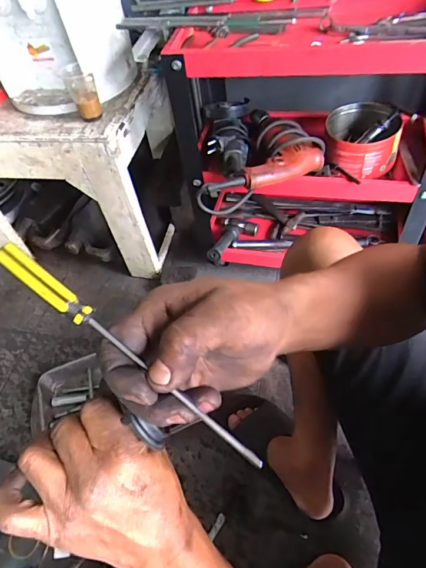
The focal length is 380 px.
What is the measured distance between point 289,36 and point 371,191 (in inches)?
12.55

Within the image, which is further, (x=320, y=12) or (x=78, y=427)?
(x=320, y=12)

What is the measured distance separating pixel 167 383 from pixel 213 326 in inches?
1.56

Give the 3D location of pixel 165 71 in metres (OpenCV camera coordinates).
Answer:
(-0.079, -0.353, 0.633)

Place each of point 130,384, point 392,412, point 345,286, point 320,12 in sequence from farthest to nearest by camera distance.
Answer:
point 320,12 > point 392,412 > point 345,286 > point 130,384

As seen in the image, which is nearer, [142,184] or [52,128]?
[52,128]

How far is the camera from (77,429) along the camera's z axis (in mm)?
261

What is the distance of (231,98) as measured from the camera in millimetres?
934

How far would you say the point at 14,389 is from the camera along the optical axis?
885 mm

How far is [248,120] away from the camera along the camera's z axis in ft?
2.95

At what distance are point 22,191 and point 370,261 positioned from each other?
1.16 meters

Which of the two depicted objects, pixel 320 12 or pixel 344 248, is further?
pixel 320 12

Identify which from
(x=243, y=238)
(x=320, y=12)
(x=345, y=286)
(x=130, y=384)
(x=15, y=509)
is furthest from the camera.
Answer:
(x=243, y=238)

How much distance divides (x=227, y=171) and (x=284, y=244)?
281 millimetres

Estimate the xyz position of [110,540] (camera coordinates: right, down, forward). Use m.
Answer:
(-0.068, 0.170, 0.250)

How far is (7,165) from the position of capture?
32.34 inches

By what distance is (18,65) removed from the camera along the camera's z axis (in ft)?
2.65

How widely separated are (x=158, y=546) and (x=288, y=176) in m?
0.61

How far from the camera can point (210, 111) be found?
833mm

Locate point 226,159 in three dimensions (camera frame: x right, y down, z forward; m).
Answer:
(0.027, -0.241, 0.738)

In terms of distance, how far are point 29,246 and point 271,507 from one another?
91.5 centimetres

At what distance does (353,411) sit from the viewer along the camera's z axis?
52.7 centimetres

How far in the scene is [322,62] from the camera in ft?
1.88
